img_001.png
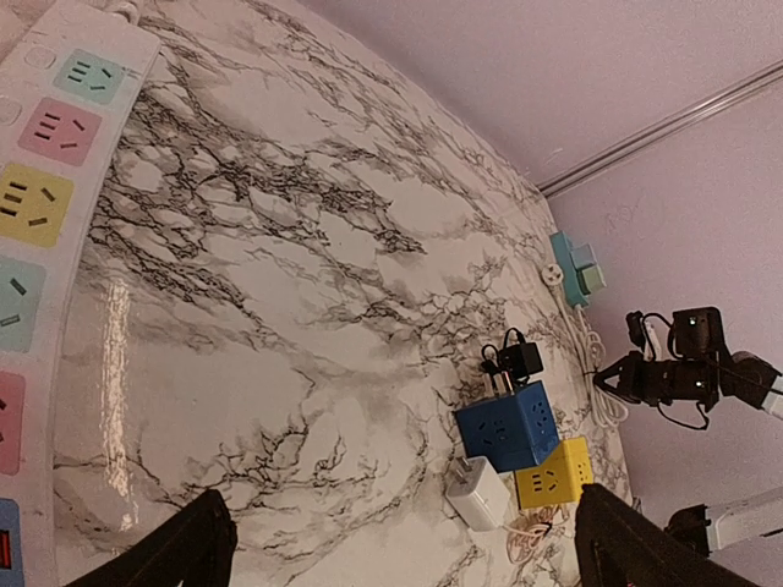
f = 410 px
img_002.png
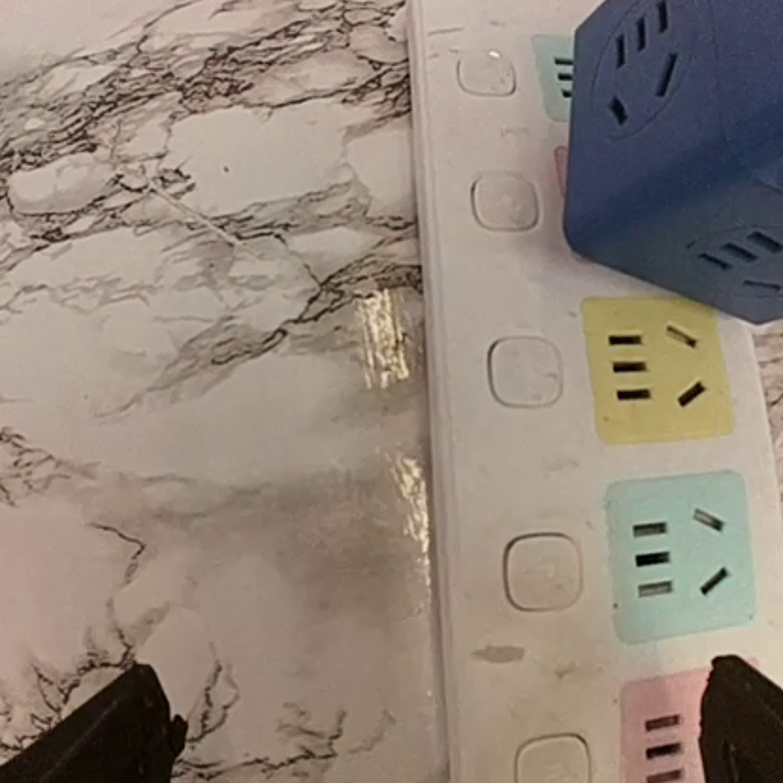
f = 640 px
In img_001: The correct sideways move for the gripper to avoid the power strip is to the right.
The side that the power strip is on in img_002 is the right.
